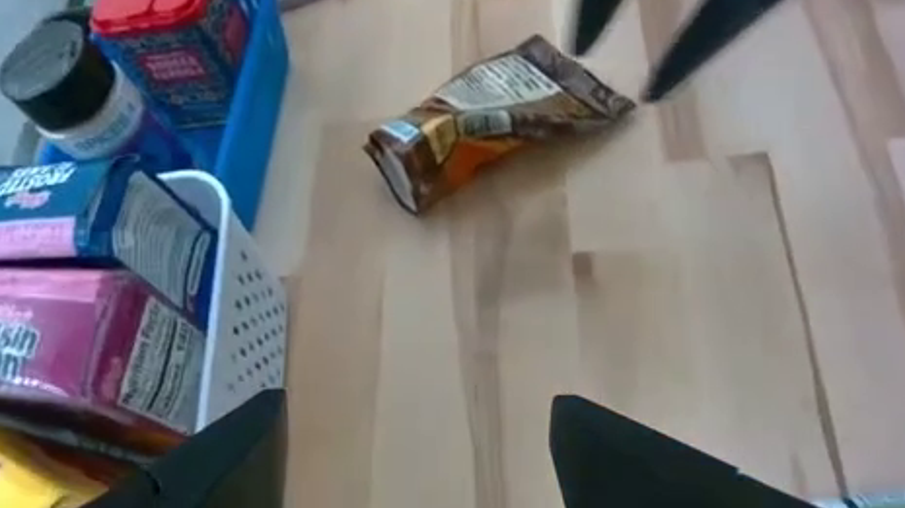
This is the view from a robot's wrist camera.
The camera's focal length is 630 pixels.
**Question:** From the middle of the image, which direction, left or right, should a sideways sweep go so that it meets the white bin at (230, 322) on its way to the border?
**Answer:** Left

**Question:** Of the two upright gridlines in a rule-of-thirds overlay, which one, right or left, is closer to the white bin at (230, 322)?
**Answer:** Left

